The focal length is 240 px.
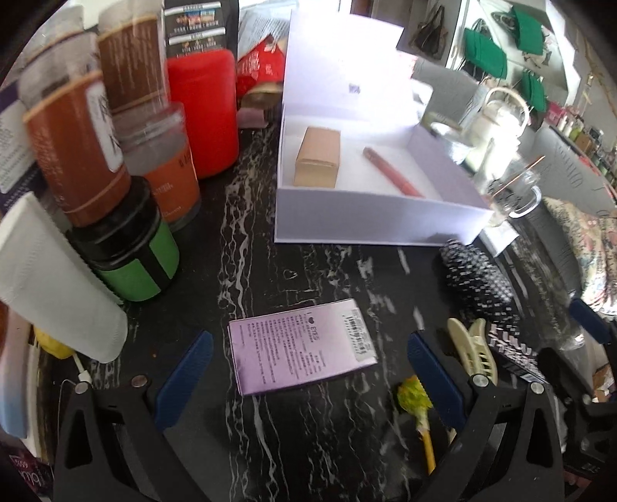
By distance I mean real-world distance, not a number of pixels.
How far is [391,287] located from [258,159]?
0.754ft

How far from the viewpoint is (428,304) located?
18.5cm

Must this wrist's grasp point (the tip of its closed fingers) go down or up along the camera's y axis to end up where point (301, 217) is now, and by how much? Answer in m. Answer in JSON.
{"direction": "up", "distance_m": 0.070}

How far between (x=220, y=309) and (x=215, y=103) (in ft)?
0.667

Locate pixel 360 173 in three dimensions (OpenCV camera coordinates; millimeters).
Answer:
(68, -112, 283)

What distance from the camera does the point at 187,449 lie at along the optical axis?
10.3cm

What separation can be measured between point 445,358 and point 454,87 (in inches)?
33.10

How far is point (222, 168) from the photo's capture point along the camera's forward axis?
0.258 metres

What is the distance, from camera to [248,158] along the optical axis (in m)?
0.292

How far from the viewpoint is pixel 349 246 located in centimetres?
21.4

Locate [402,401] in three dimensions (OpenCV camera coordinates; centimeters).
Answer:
(6.3, 9.2, 12.8)

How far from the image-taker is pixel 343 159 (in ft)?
0.981

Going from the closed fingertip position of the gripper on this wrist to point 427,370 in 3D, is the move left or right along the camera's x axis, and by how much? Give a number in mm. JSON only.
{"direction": "right", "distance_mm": 50}

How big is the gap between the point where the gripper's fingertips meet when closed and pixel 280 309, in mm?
46

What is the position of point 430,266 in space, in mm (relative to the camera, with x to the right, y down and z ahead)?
(120, 5, 210)

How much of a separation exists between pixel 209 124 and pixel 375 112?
0.246 m

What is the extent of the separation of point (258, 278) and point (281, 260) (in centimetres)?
2.6

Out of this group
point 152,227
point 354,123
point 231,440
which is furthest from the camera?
point 354,123

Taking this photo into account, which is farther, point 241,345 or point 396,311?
point 396,311

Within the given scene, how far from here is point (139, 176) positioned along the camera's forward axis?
135 mm

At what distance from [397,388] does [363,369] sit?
0.030 metres

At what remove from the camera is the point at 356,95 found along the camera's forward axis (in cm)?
29.9

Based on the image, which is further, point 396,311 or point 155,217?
point 396,311

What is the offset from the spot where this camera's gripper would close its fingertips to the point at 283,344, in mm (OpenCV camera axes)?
(-15, 17, 10)

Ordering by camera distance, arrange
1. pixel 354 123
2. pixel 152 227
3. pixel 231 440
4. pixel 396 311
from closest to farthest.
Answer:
1. pixel 231 440
2. pixel 152 227
3. pixel 396 311
4. pixel 354 123

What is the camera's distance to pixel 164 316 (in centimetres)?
15.6

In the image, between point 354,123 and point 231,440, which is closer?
point 231,440
